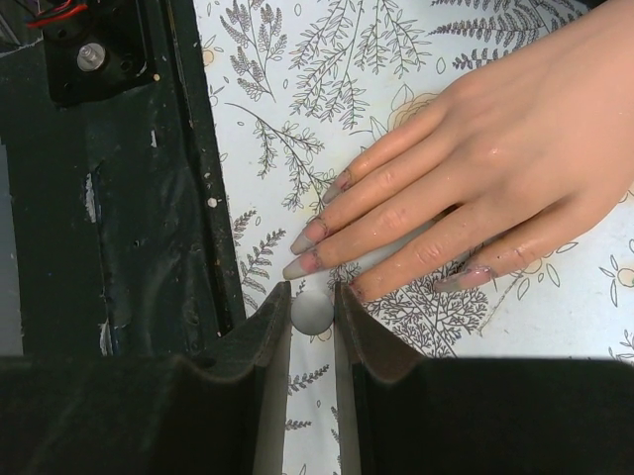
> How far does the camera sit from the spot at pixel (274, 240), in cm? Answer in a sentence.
The z-distance from the camera to the spot at pixel (274, 240) is 20.4 cm.
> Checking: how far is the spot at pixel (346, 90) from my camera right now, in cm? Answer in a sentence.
The z-distance from the camera to the spot at pixel (346, 90) is 21.1 cm.
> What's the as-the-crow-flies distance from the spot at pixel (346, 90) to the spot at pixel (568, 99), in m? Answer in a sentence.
Measured in 3D, the distance from the spot at pixel (346, 90) to the spot at pixel (568, 99) is 0.105 m.
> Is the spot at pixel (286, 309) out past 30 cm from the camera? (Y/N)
N
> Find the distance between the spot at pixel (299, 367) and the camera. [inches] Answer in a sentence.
The distance between the lens and the spot at pixel (299, 367) is 7.5 in.
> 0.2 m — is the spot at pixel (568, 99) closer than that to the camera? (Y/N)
Y
